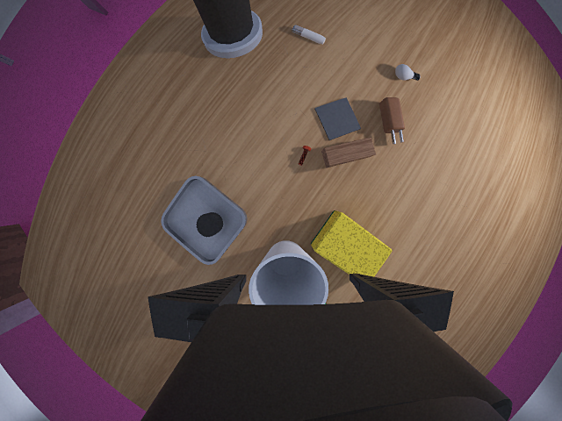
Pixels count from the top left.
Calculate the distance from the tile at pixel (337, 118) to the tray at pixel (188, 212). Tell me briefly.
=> About 0.235 metres, straight-line.
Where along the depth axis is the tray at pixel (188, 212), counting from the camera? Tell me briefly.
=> 0.314 metres, roughly.
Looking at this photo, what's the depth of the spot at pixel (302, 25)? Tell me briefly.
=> Looks like 0.300 metres.
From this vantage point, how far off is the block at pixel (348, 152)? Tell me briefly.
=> Roughly 0.290 metres.
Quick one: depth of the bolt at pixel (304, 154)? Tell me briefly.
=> 0.305 metres, roughly.
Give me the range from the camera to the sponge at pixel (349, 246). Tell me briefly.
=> Roughly 0.281 metres.
